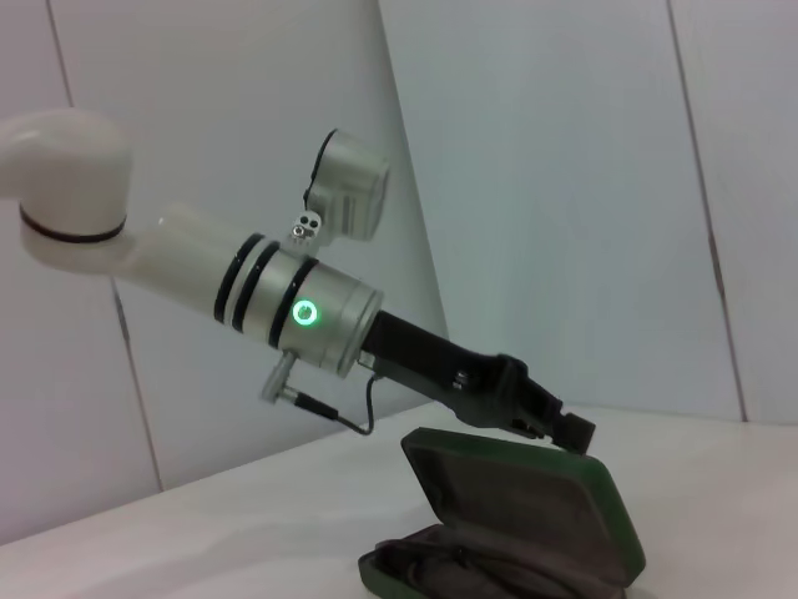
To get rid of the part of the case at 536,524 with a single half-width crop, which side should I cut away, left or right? Right.
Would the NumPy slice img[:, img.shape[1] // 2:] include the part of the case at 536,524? Yes.
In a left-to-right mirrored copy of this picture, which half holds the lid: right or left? Left.
